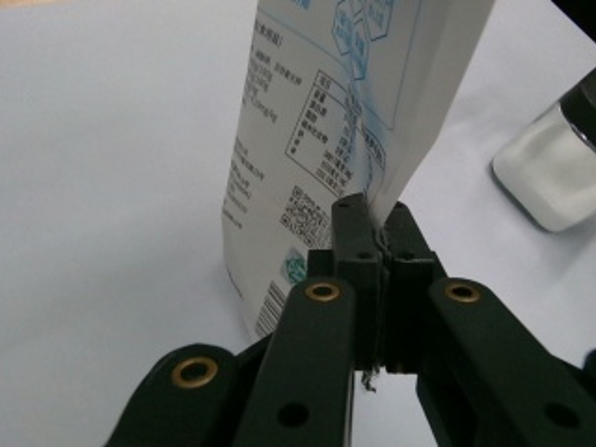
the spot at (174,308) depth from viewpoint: 6.9 in
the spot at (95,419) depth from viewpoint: 5.9 in
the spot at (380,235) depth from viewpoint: 3.7 in
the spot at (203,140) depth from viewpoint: 8.7 in
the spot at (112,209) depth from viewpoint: 7.4 in
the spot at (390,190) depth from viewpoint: 3.6 in
